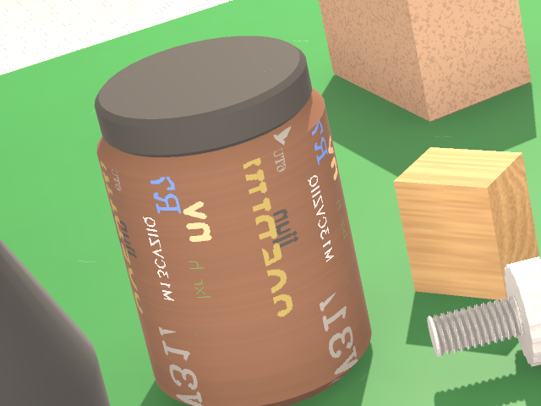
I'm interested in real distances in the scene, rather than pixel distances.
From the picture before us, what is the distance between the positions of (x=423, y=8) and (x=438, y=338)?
0.846ft

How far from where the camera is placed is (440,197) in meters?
0.810

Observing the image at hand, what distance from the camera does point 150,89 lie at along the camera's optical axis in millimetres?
758

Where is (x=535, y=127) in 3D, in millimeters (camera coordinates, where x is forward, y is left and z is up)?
(963, -122, 35)

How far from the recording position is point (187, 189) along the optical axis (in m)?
0.733

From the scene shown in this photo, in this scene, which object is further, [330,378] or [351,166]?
[351,166]

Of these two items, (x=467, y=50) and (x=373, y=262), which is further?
(x=467, y=50)

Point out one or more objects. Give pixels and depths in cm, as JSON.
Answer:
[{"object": "bolt", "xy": [497, 316], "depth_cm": 75.7}]

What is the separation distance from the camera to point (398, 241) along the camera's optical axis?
34.78 inches

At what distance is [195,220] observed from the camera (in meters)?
0.738

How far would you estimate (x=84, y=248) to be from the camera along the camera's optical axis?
94.2cm

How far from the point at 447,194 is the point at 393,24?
19.9 cm

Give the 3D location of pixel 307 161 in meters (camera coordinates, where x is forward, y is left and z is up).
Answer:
(0.746, -0.013, 0.015)

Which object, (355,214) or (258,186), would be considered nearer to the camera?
(258,186)

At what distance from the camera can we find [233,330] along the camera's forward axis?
756 mm

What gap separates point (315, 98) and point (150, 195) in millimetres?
73

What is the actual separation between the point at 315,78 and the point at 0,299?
2.210 feet

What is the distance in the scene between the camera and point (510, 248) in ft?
2.679
